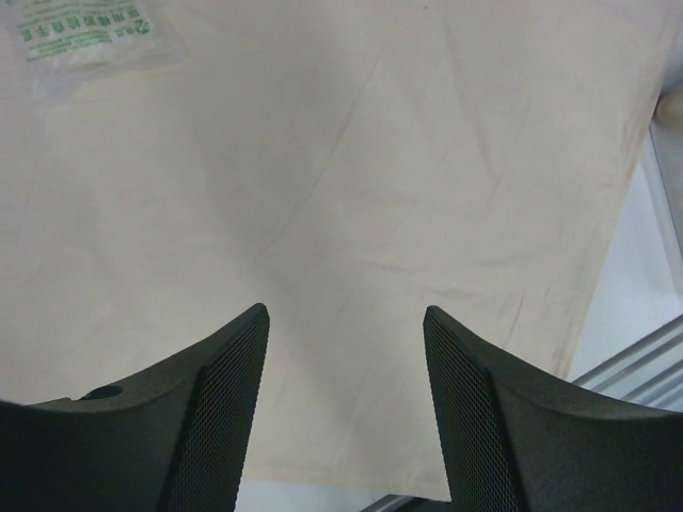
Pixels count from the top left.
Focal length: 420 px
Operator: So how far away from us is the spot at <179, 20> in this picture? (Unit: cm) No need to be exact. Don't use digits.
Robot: Twenty-eight centimetres.
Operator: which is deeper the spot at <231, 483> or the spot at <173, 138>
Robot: The spot at <173, 138>.
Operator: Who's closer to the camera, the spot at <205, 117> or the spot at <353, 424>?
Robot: The spot at <205, 117>.
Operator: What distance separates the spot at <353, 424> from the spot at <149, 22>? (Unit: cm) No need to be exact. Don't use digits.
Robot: Thirty-five centimetres.
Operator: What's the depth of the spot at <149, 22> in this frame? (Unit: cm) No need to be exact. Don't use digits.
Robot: Twenty-eight centimetres.
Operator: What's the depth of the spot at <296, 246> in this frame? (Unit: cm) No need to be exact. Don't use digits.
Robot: Thirty-three centimetres.
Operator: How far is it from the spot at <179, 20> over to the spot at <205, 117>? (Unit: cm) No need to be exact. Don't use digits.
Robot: Six centimetres.
